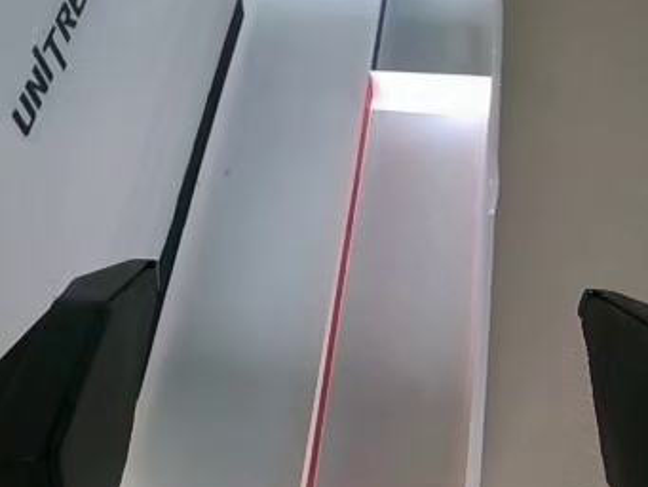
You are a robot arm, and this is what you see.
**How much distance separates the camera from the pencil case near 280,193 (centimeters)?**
22.7

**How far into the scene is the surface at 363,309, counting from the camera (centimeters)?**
20.3

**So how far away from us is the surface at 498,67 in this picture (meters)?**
0.245

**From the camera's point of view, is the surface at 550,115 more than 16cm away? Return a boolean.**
True

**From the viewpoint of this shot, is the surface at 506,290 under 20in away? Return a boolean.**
True

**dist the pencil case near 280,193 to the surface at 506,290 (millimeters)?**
73

